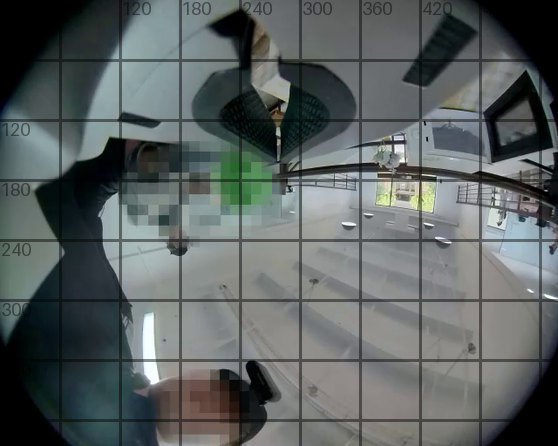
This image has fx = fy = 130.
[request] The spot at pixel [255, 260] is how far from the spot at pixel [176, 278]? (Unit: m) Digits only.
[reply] 1.88
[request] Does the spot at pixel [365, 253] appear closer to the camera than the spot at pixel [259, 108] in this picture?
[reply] No
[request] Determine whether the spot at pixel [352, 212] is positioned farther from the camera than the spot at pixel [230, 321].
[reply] Yes
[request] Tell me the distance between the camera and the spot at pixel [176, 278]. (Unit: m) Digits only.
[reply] 2.26
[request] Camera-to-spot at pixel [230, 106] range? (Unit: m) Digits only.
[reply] 0.06
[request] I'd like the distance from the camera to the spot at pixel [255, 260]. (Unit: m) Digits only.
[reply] 3.32
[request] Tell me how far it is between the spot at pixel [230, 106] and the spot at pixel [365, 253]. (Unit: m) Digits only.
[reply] 5.20
